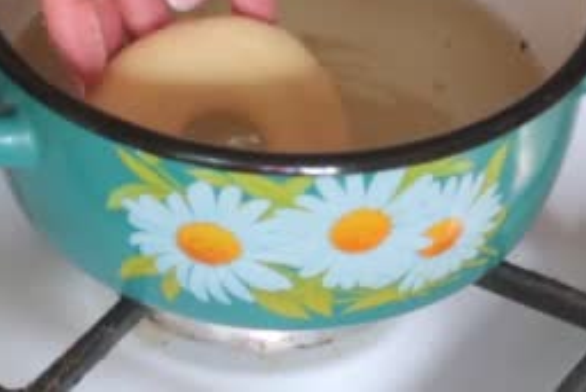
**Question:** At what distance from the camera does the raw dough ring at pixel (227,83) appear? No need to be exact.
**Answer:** Estimated at 98 centimeters.

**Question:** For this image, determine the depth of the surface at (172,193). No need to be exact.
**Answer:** Depth: 90 centimeters.

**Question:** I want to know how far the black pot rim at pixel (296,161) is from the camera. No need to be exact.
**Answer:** 88 centimeters, roughly.

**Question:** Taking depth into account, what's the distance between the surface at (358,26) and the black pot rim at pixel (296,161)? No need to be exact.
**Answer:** Estimated: 17 centimeters.

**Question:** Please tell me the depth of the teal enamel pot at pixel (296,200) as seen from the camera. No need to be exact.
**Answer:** I'd estimate 89 centimeters.

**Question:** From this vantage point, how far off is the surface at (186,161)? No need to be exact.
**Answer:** Close to 89 centimeters.

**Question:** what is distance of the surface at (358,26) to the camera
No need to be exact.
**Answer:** Its depth is about 104 centimeters.

